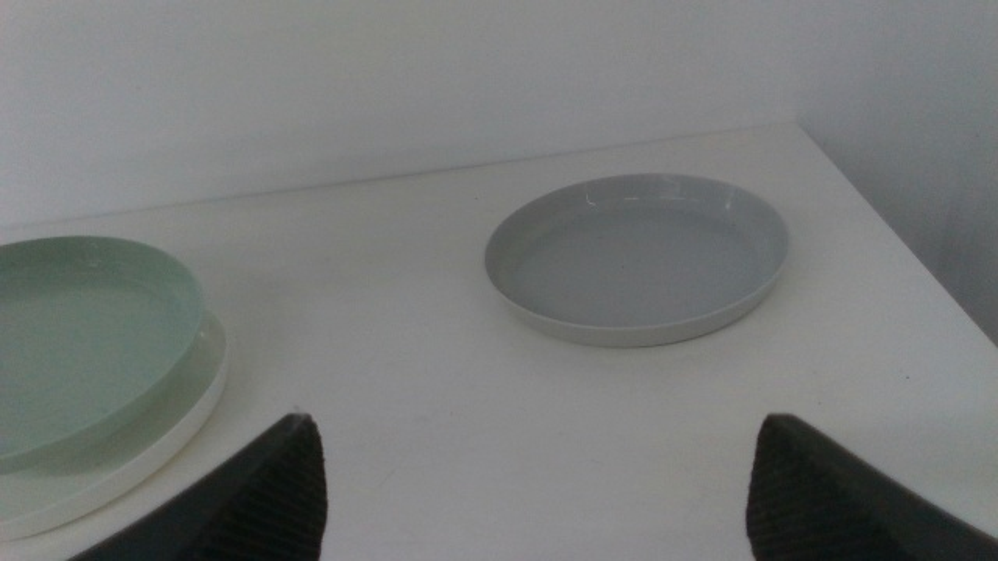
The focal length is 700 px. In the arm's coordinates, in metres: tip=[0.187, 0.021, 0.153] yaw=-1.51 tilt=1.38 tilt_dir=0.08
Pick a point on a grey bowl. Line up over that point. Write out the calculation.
Grey bowl: pixel (640, 256)
Going straight down, the gripper lands: below the picture
Gap right in the picture ≈ 0.066 m
Gap up in the picture ≈ 0.309 m
Picture right, in the arm's axes = (cos(yaw), sin(yaw)) = (cos(-1.51), sin(-1.51)) = (0.061, -0.998)
Picture up, in the arm's axes = (-sin(yaw), cos(yaw)) = (0.998, 0.061)
Move = gap right · picture right + gap up · picture up = 0.066 · (0.061, -0.998) + 0.309 · (0.998, 0.061) = (0.312, -0.047) m
Target = tip + move = (0.187, 0.021) + (0.312, -0.047) = (0.499, -0.026) m
Distance to move = √(0.312² + (-0.047)²) = 0.316 m
Lined up before the move (within 0.02 m)? 0.316 ≥ 0.02, so no
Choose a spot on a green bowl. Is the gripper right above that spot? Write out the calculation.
Green bowl: pixel (77, 337)
Going straight down, the gripper lands: below the picture
Gap right in the picture ≈ -0.297 m
Gap up in the picture ≈ 0.283 m
Picture right, in the arm's axes = (cos(yaw), sin(yaw)) = (cos(-1.51), sin(-1.51)) = (0.061, -0.998)
Picture up, in the arm's axes = (-sin(yaw), cos(yaw)) = (0.998, 0.061)
Move = gap right · picture right + gap up · picture up = -0.297 · (0.061, -0.998) + 0.283 · (0.998, 0.061) = (0.264, 0.314) m
Target = tip + move = (0.187, 0.021) + (0.264, 0.314) = (0.451, 0.335) m
Distance to move = √(0.264² + 0.314²) = 0.410 m
Lined up (within 0.02 m)? 0.410 ≥ 0.02, so no
